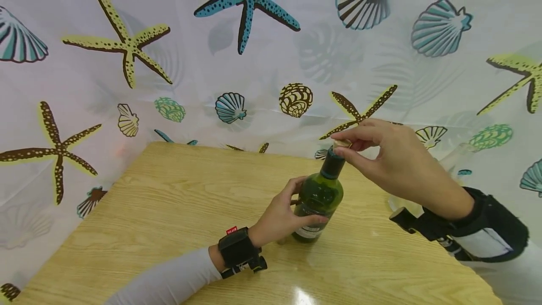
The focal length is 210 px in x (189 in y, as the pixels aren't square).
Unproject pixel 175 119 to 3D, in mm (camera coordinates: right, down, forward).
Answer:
(-279, -106, 632)

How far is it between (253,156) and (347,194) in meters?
0.307

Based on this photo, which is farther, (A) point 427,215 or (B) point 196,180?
(B) point 196,180

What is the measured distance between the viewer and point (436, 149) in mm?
601

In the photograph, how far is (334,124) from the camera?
1.836 ft

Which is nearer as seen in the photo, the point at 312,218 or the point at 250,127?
the point at 312,218

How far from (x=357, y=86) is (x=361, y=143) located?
10.04 inches

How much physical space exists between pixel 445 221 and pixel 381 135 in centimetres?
11.0

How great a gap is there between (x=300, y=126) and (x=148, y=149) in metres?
0.490

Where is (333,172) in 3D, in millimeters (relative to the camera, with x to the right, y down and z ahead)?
(95, 34, 319)

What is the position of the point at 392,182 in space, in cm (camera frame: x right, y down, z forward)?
(12.6, 3.4, 21.9)

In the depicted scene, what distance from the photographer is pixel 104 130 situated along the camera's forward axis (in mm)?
515

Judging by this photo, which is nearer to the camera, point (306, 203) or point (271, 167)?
point (306, 203)

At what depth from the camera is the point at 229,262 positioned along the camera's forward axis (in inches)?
13.37

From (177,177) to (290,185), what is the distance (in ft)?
1.235

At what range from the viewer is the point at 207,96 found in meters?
0.554

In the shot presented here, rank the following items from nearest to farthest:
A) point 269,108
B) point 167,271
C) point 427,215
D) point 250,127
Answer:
point 427,215 < point 167,271 < point 269,108 < point 250,127

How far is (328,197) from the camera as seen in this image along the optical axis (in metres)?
0.358

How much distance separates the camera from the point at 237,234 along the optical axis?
1.142ft

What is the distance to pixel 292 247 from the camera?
47.6 centimetres

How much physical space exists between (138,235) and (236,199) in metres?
0.232

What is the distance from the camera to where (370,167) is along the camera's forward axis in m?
0.235

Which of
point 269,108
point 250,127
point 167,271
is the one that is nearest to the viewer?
point 167,271
